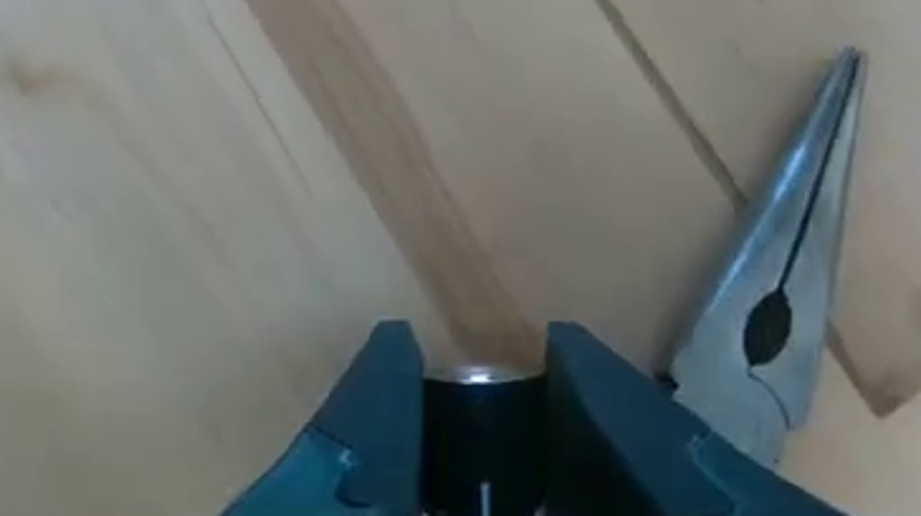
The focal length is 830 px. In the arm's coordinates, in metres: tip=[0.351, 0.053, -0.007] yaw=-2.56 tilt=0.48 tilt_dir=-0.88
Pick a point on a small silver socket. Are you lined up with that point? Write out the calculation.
Small silver socket: pixel (479, 451)
Spot straight below the gripper: (527, 364)
Error right in the image ≈ -0.006 m
Error up in the image ≈ -0.009 m
Image right, in the arm's axes = (cos(yaw), sin(yaw)) = (cos(-2.56), sin(-2.56)) = (-0.836, -0.549)
Image up, in the arm's axes = (-sin(yaw), cos(yaw)) = (0.549, -0.836)
Move = error right × image right + error up × image up = -0.006 × (-0.836, -0.549) + (-0.009) × (0.549, -0.836) = (0.000, 0.011) m
New position = tip + move = (0.351, 0.053) + (0.000, 0.011) = (0.351, 0.064) m
Length of the move = √(0.000² + 0.011²) = 0.011 m
Lined up (within 0.02 m)? 0.011 < 0.02, so yes
